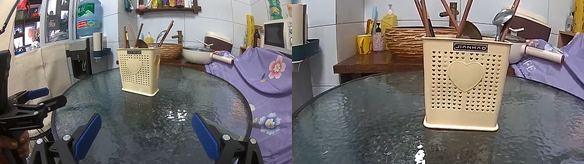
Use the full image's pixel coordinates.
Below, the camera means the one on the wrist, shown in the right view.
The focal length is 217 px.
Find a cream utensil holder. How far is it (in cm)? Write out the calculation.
Pixel: (466, 85)
Endpoints: (424, 81), (503, 87)
Apparent size = √((503 - 424)² + (87 - 81)²) = 79 px
True size ≈ 13.0 cm
Depth = focal length × true size / apparent size = 217 × 13.0 / 79 = 35.7 cm
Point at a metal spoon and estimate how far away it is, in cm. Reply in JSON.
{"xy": [503, 18], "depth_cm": 35.6}
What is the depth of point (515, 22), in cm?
100.3
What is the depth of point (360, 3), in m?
1.115
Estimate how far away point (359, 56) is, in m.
1.062
